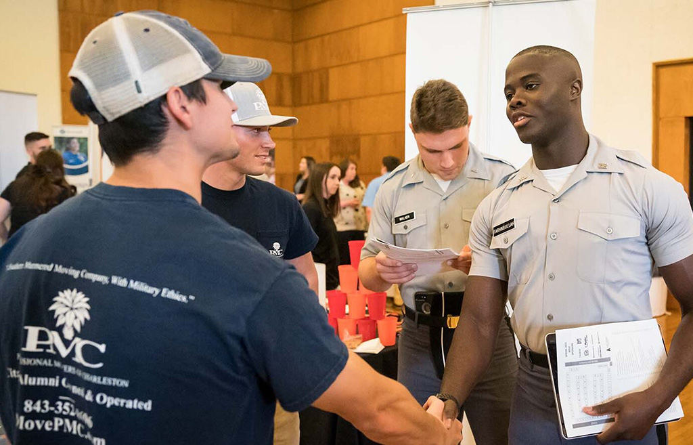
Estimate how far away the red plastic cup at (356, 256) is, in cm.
322.3
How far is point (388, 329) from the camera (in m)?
2.89
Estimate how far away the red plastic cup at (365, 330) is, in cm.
297.9
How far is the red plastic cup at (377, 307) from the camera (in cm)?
290.8
